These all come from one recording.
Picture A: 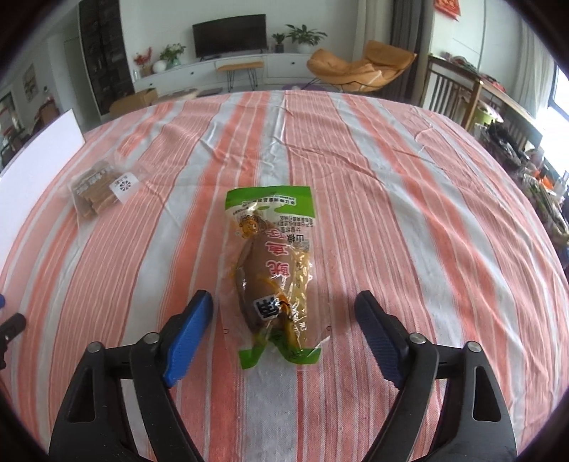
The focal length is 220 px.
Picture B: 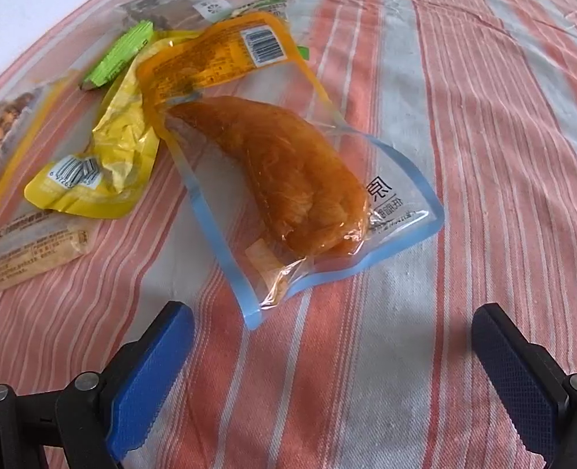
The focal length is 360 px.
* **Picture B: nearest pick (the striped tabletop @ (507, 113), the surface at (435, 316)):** surface at (435, 316)
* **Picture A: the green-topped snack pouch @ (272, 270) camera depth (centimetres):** 9.9
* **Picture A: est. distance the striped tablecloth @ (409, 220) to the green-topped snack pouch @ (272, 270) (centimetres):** 12.4
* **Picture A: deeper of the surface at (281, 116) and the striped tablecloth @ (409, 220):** surface at (281, 116)
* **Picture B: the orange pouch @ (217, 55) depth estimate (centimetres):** 17.7
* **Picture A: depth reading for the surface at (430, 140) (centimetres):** 25.6
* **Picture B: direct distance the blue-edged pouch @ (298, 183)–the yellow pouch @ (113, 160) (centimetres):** 8.8
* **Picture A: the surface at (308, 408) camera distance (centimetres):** 8.3
